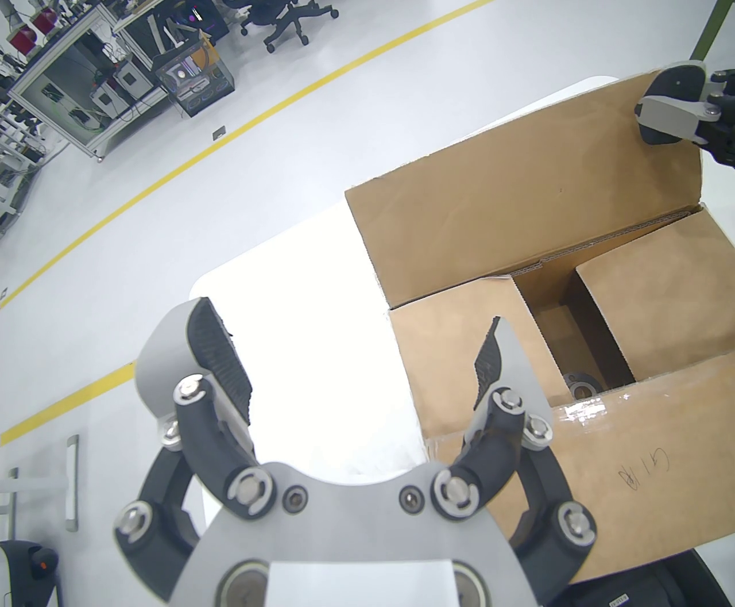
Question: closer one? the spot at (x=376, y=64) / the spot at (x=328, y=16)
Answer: The spot at (x=376, y=64)

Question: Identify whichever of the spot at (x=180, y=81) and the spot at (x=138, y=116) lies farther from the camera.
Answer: The spot at (x=138, y=116)

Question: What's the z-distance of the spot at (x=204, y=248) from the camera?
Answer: 1.61 m

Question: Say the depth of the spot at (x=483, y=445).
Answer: 0.07 m

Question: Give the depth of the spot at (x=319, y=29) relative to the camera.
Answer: 2.16 m

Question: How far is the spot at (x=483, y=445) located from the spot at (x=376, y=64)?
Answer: 2.35 m

